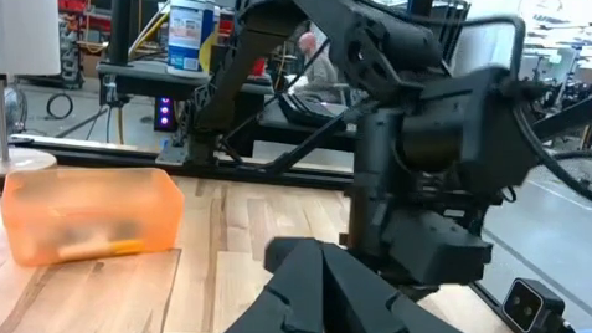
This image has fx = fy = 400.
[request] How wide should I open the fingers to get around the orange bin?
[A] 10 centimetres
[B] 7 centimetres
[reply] A
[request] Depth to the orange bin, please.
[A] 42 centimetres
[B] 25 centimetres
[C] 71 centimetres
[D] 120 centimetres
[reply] A
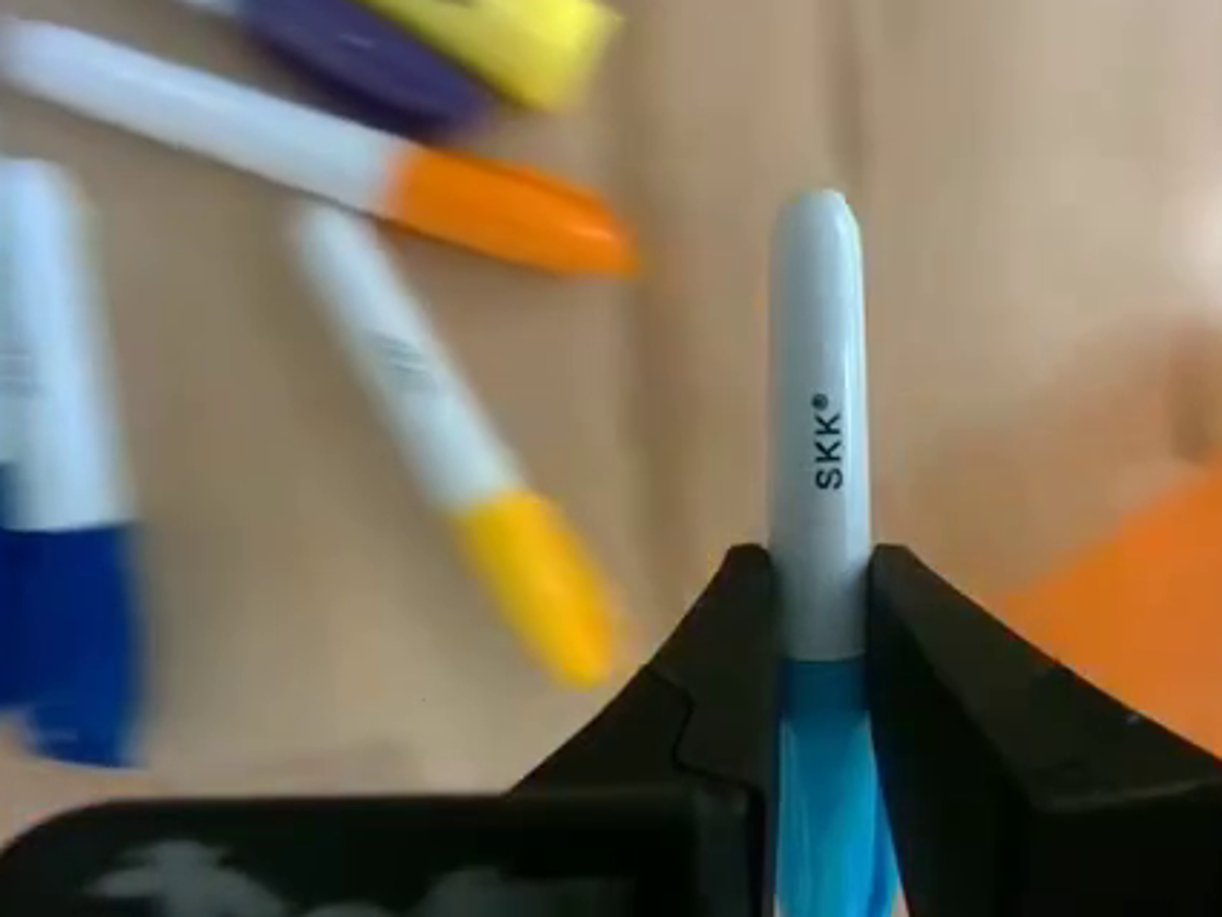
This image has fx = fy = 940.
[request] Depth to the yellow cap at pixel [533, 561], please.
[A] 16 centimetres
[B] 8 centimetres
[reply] A
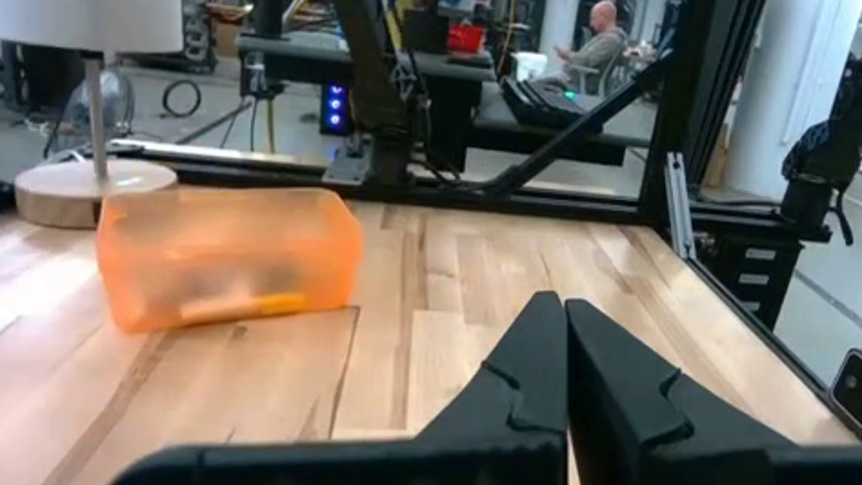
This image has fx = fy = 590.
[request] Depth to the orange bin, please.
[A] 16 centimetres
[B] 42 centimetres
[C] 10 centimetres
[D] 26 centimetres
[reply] B
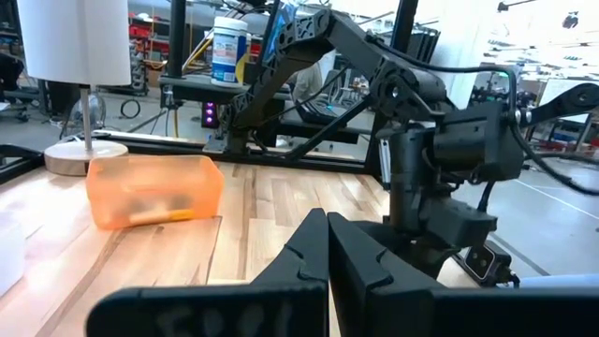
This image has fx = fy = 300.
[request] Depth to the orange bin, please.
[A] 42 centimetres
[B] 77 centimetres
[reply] A
